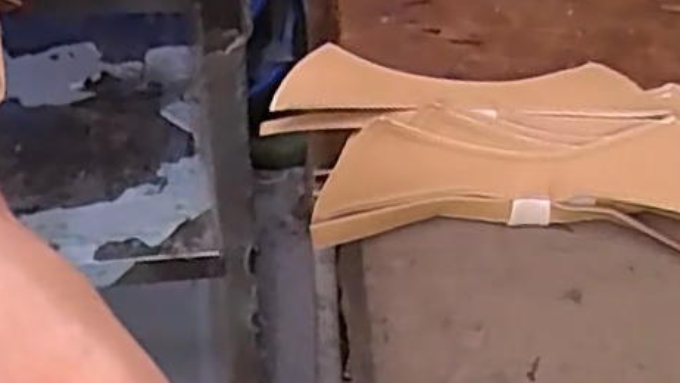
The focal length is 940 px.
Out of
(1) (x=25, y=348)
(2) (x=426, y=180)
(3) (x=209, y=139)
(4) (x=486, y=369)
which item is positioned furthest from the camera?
(3) (x=209, y=139)

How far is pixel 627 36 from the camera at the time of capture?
0.56 meters

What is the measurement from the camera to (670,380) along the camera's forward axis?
1.269 ft

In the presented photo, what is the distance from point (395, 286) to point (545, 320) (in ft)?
0.23

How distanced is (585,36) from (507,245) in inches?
7.12

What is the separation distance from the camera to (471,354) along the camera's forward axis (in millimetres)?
394

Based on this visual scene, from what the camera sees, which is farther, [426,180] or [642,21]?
[642,21]

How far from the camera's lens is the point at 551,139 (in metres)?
0.45

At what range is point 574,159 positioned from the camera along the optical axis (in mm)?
444

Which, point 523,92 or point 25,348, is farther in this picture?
point 523,92

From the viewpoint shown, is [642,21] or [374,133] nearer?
[374,133]

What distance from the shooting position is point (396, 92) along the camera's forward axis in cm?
45.9

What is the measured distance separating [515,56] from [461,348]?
0.693 ft

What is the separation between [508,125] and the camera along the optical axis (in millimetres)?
452

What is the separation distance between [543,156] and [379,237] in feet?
0.29

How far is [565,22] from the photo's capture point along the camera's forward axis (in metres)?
0.57

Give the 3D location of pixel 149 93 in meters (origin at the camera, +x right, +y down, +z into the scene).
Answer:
(-0.172, -0.088, 0.872)

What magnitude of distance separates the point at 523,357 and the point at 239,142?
323mm

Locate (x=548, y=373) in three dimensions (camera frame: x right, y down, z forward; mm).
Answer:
(89, 77, 389)

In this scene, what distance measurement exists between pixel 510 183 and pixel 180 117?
0.48 m

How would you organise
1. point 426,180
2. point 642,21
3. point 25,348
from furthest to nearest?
point 642,21 → point 426,180 → point 25,348

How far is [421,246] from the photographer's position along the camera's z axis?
17.01 inches

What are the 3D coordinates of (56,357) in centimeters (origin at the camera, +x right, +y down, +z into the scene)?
(-4.5, 2.7, 15.4)
